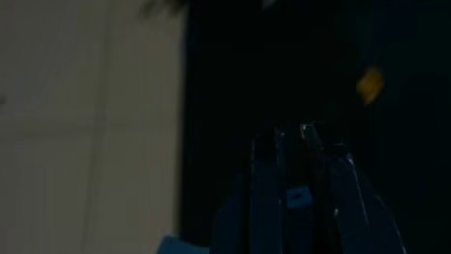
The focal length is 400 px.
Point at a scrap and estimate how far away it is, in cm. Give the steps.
Location: (369, 83)
Edges: (361, 78), (379, 93)
Size in pixels = √((379 − 361)² + (93 − 78)²) = 23 px
True size ≈ 4.5 cm
Distance from the camera = focal length × true size ÷ size in pixels = 400 × 4.5 ÷ 23 = 78.3 cm
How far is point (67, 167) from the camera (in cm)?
79.0
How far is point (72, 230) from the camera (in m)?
0.750
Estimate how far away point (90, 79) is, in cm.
84.2
